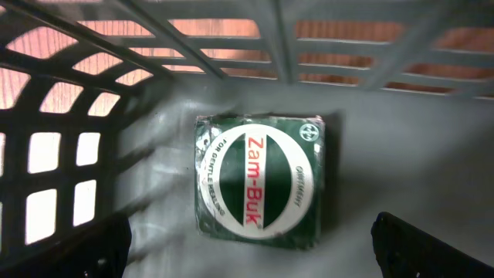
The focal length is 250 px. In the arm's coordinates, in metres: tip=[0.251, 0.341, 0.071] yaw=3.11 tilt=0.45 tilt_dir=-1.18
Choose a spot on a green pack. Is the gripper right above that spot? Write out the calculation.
Green pack: at (259, 153)
Spot straight below the gripper: (259, 203)
Error right in the image: about -0.001 m
Error up in the image: about 0.026 m
Image right, in the arm's axes = (cos(yaw), sin(yaw)) = (cos(3.11), sin(3.11)) = (-1.000, 0.032)
Image up, in the arm's axes = (-sin(yaw), cos(yaw)) = (-0.032, -1.000)
Move = error right * image right + error up * image up = -0.001 * (-1.000, 0.032) + 0.026 * (-0.032, -1.000) = (0.000, -0.026) m
Goal = tip + move = (0.251, 0.341) + (0.000, -0.026) = (0.251, 0.315) m
Distance to move = sqrt(0.000^2 + (-0.026)^2) = 0.026 m
Lined up (within 0.02 m)? 0.026 >= 0.02, so no
